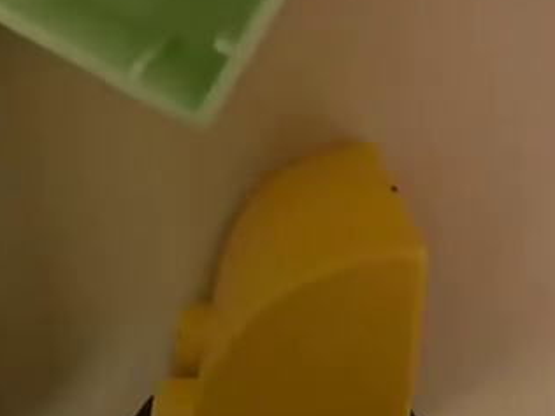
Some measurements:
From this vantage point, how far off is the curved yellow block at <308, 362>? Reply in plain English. The camera sees the curved yellow block at <308, 362> at a depth of 2.3 inches.
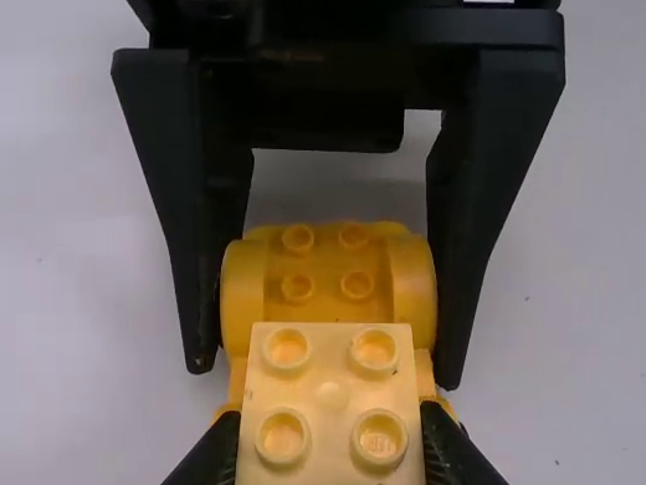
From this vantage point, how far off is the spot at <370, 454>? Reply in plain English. The camera sees the spot at <370, 454> at a depth of 3.1 inches.
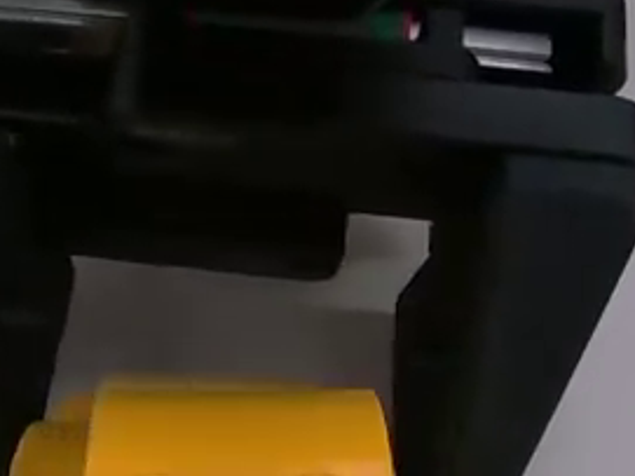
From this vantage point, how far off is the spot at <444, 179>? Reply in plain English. The camera sees the spot at <444, 179> at a depth of 5.0 inches.
